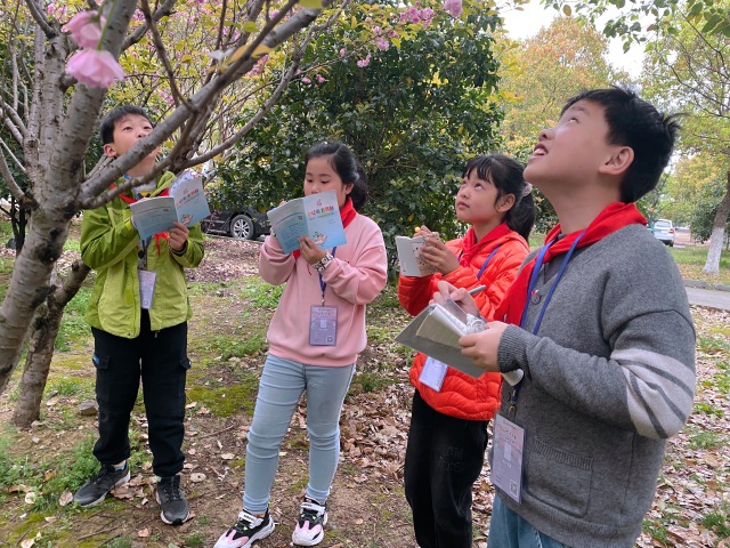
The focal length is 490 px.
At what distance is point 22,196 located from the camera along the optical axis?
57.7 inches

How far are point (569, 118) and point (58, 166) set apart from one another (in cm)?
127

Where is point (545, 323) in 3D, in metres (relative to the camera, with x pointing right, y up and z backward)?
(0.46, -0.13, -1.24)

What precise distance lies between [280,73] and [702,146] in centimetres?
1398

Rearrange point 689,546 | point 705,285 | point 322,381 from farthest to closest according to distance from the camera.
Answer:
point 705,285
point 689,546
point 322,381

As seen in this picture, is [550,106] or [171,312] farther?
[550,106]

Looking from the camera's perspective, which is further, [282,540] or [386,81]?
[386,81]

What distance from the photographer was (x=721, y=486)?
133 inches

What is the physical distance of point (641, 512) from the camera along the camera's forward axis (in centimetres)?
117

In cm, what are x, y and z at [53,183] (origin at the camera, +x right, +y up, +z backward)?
(-72, 21, -114)

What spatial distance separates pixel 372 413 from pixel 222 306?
3.52 metres

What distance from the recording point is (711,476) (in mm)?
3512

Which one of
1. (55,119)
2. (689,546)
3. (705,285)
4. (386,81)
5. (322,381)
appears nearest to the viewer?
(55,119)

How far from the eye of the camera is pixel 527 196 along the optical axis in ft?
7.07

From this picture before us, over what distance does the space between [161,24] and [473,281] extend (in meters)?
2.96

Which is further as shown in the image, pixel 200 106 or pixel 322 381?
pixel 322 381

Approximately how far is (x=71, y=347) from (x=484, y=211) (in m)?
4.41

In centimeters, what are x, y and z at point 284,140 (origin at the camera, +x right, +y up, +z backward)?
(-68, 112, -414)

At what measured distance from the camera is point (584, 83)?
70.3ft

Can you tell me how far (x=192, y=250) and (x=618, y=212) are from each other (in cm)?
191

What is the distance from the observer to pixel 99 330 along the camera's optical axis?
2391 millimetres

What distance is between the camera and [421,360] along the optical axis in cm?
207

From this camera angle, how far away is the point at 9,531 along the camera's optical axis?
7.61 ft
